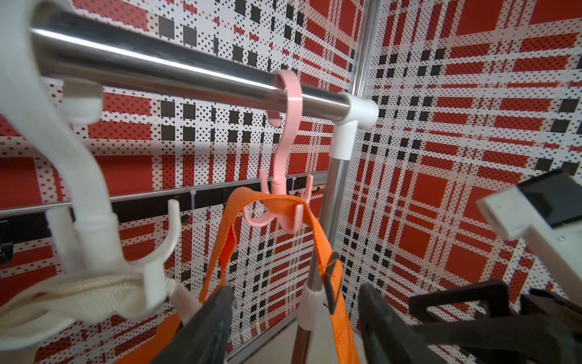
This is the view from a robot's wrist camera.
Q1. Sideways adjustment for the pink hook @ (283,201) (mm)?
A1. 8 to the left

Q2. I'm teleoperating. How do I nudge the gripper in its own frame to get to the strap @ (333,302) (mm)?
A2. 28 to the right, then 51 down, then 31 forward

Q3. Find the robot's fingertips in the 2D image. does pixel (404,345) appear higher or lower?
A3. lower

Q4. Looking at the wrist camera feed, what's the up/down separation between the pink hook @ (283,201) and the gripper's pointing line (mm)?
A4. 6 up

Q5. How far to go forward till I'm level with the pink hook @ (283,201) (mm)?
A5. 67

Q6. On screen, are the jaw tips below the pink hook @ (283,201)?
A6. yes

